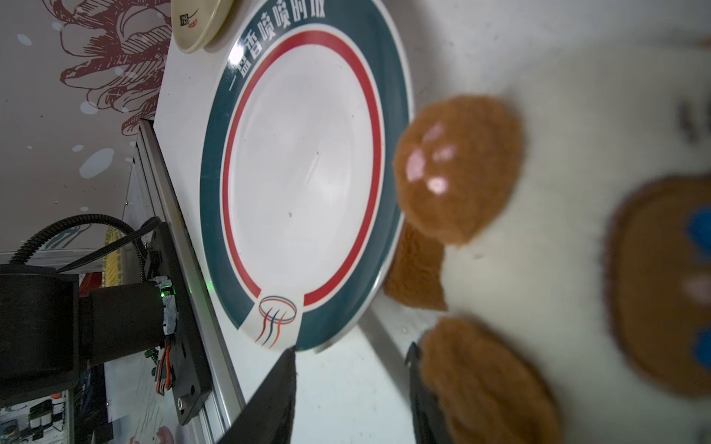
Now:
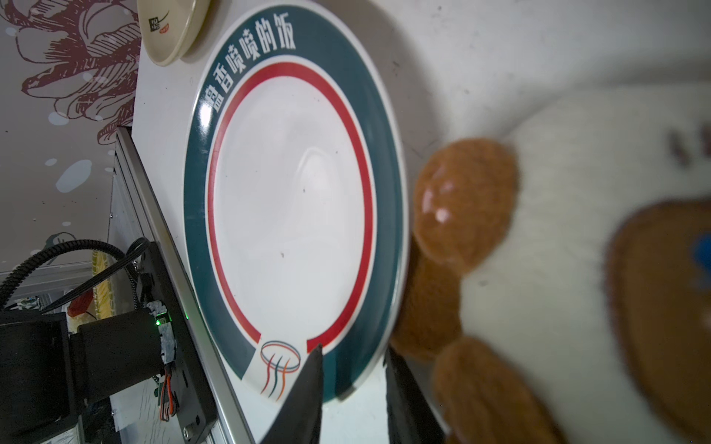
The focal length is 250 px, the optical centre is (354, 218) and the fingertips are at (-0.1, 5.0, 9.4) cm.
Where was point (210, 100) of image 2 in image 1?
[238, 66]
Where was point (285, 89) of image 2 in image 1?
[309, 57]
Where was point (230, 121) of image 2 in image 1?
[254, 88]
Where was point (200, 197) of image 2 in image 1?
[218, 158]
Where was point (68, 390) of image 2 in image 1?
[73, 347]
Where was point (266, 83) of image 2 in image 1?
[292, 52]
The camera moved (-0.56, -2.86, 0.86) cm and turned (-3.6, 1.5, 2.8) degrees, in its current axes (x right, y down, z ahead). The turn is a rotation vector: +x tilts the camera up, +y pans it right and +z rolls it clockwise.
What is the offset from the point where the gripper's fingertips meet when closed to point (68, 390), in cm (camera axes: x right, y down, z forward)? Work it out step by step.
Same point in image 1: (73, 347)
Lens distortion: small
With the camera's turn undone = (73, 347) rotated by (3.6, -1.5, -2.8) degrees = (73, 345)
Disparity in y = 345 - 390 = -45 px
Pixels from centre = 345 - 218 = 127 px
Depth = (focal length · move down - pixels from centre · move ahead) / disparity = (250 · (-2.86) - 127 · 0.86) / (-45) = (-715 - 109.22) / (-45) = -824.22 / (-45) = 18.3 cm
Right of the camera ≈ -21.1 cm
Down from the camera ≈ 11.9 cm
From the fingertips = (right, down, depth) - fingertips = (-21.1, 11.9, 18.3) - (-0.1, 5.0, 9.4) = (-21.0, 6.9, 8.9) cm
Would the fingertips close on that exact spot? no
